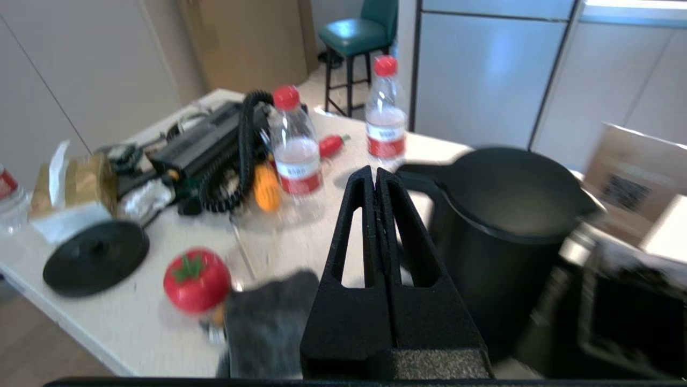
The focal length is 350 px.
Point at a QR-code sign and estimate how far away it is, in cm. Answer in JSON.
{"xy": [626, 194], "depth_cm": 44.1}
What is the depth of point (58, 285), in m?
0.458
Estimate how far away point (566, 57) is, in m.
1.532
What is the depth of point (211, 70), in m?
2.098
